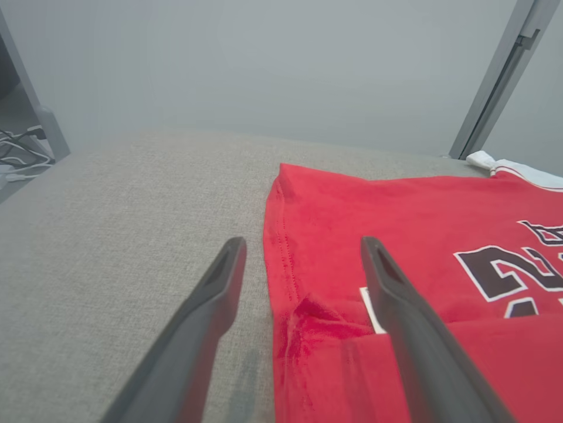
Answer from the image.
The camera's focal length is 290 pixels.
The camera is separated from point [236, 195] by 26 centimetres.
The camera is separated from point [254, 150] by 35 centimetres.
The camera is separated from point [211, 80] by 61 centimetres.
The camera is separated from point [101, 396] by 14 centimetres.
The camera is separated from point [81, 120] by 72 centimetres.
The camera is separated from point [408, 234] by 22 centimetres.
